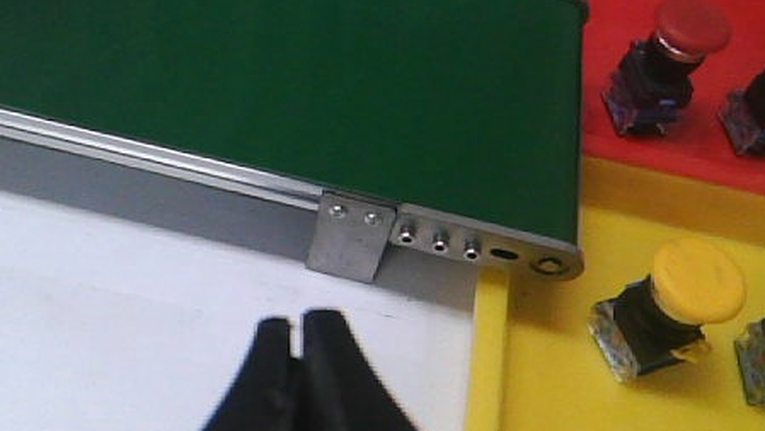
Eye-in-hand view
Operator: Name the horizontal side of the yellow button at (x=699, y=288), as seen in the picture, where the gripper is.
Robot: Left
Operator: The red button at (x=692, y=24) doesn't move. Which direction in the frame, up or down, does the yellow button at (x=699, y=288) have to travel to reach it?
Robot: Up
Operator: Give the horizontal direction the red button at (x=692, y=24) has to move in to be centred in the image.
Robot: Left
